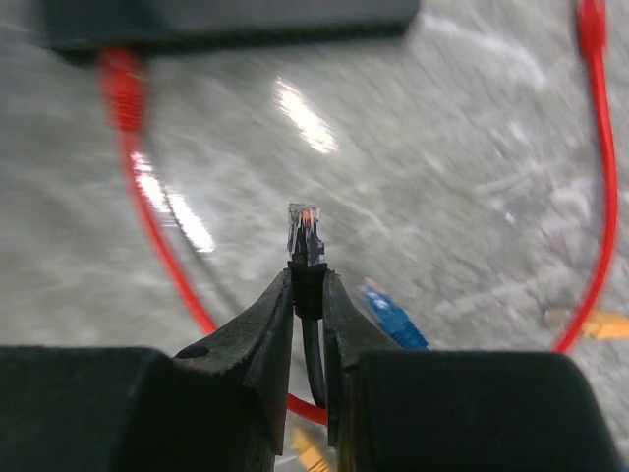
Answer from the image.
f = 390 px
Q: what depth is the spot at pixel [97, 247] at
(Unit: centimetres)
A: 18.3
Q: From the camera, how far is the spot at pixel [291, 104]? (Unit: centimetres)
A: 18.4
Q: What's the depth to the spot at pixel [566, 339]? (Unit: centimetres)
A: 20.0
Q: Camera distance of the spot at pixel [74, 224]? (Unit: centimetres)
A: 18.2
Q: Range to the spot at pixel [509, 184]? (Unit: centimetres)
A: 19.4
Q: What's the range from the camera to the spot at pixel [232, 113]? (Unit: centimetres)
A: 18.3
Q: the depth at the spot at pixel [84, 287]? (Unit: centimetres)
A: 18.4
